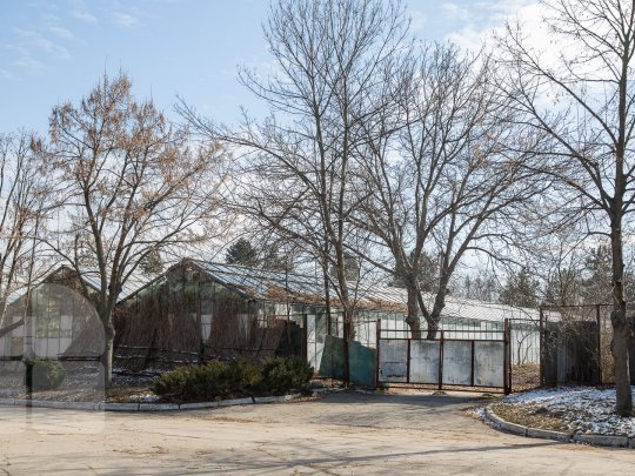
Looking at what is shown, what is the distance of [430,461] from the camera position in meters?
10.1

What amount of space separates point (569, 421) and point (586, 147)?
210 inches

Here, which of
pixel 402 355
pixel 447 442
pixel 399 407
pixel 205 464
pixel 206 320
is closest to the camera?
pixel 205 464

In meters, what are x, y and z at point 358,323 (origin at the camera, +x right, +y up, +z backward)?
(1.39, -2.93, -25.92)

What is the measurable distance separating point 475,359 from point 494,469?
37.9 feet

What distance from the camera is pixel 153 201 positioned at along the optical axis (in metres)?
22.8

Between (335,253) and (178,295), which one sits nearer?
(335,253)

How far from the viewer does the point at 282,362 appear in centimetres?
2136

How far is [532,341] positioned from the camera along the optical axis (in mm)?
39979

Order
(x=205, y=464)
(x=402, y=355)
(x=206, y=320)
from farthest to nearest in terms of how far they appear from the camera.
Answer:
(x=206, y=320)
(x=402, y=355)
(x=205, y=464)

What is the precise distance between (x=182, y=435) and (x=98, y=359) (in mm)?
18149

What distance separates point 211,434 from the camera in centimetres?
1348

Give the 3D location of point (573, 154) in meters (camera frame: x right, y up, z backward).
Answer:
(4.80, 1.57, -14.14)

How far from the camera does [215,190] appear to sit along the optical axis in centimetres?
2325

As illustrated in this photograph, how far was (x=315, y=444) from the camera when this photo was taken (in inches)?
469

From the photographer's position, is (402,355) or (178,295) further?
(178,295)

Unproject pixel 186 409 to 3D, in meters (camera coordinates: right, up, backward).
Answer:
(-3.29, -4.32, -19.21)

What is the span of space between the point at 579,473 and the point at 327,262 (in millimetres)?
14581

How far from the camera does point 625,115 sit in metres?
14.4

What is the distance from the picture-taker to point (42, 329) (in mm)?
32430

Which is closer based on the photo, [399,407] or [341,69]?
[399,407]

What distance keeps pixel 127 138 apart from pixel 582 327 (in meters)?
14.1

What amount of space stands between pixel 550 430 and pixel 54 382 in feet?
52.6
